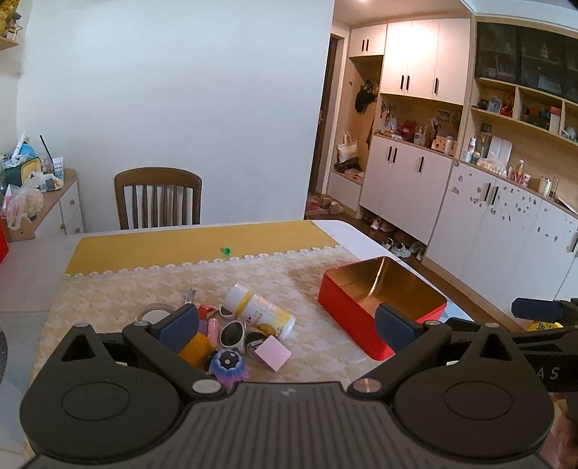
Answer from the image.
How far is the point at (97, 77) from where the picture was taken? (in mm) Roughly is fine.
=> 841 millimetres.
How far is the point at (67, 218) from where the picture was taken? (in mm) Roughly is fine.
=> 837 millimetres.
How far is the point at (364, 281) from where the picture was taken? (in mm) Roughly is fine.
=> 563 millimetres.
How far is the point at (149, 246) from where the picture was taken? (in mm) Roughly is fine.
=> 585 millimetres.
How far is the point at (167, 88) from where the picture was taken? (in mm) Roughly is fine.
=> 1030 millimetres.
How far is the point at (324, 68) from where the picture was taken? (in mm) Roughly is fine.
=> 1319 millimetres.
